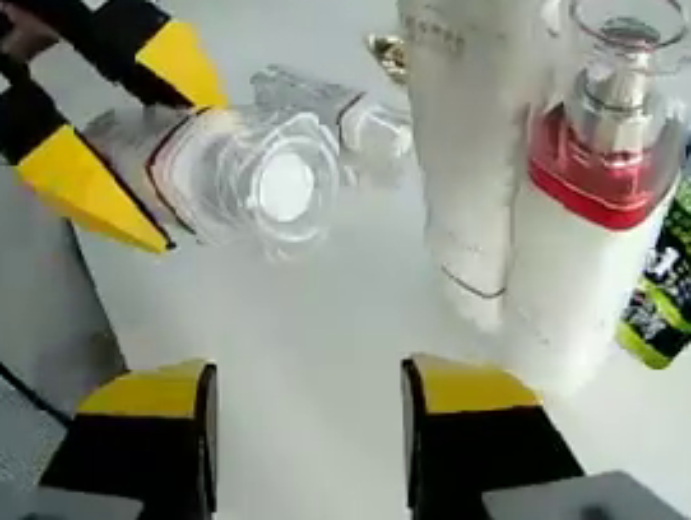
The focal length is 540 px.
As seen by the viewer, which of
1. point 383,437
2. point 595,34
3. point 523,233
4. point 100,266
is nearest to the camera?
point 595,34

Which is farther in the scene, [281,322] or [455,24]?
[281,322]

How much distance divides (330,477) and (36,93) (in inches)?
7.17

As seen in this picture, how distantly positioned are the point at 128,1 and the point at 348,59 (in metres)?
0.248

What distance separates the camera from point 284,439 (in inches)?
8.99

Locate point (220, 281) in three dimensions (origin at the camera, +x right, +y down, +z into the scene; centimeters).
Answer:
(-6.6, 1.3, 28.4)

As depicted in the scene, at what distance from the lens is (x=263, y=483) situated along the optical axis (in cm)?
21.7

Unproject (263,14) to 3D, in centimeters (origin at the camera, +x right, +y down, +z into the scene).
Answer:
(-7.3, -22.0, 44.4)

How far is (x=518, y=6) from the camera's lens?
11.1cm

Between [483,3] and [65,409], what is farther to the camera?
[65,409]

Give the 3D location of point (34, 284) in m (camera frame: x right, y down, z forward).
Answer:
(-0.184, 0.024, 0.285)

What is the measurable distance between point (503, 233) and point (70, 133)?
14.2 cm

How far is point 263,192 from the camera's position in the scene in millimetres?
113

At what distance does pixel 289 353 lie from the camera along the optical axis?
25.3 cm

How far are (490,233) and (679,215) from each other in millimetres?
137

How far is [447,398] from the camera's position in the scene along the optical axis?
0.307 feet

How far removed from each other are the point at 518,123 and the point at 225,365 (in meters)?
0.179

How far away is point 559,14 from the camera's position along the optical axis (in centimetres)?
10.4

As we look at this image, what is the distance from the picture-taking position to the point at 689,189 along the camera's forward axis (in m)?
0.248

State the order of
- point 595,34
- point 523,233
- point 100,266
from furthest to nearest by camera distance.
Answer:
point 100,266, point 523,233, point 595,34

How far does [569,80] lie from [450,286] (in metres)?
0.129

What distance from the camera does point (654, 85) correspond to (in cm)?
9.7

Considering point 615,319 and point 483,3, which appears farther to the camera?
point 615,319
